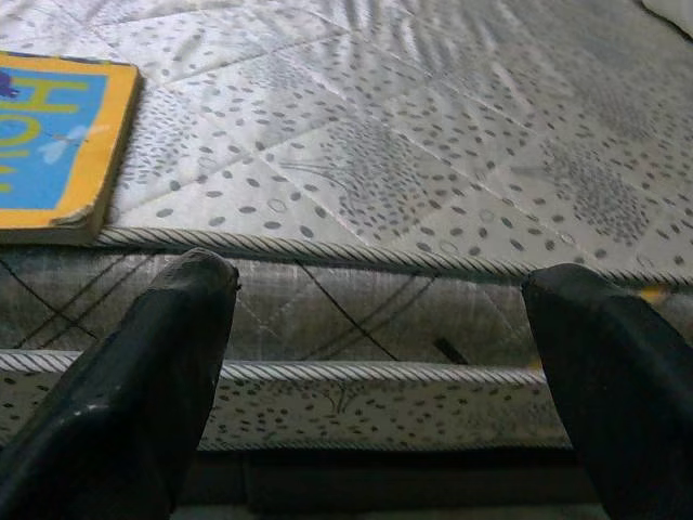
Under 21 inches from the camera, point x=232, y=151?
Yes.
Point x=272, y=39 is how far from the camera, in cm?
About 38.9 centimetres.
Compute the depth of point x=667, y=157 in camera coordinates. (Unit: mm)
About 369 millimetres.
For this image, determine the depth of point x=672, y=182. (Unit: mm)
About 343 millimetres.
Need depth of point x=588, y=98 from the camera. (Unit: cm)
About 42.2 centimetres.
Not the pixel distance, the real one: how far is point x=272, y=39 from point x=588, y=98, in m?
About 0.301 metres.
